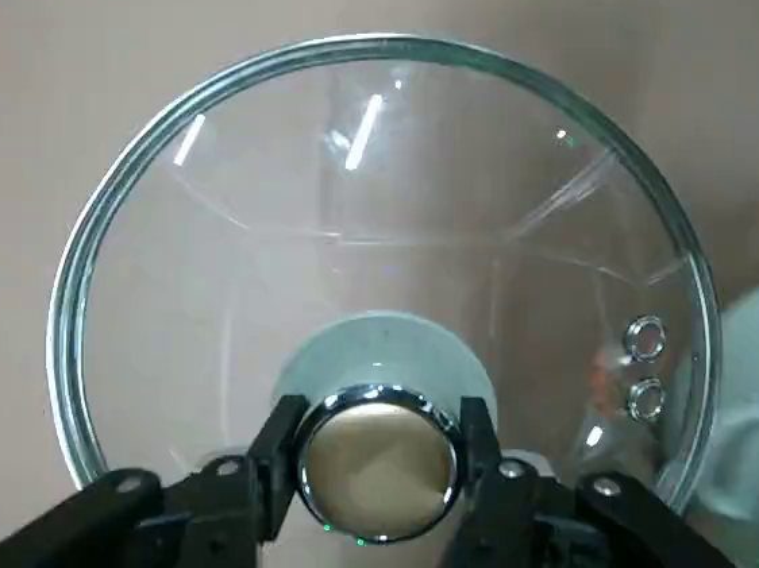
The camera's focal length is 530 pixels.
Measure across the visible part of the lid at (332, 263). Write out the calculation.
True span ≈ 24.5 cm
Opposite edges: (66, 252), (709, 279)
Apparent span = √((709 − 66)² + (279 − 252)²) = 644 px
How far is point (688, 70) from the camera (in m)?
0.367
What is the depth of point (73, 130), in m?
0.379
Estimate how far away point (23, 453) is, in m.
0.433
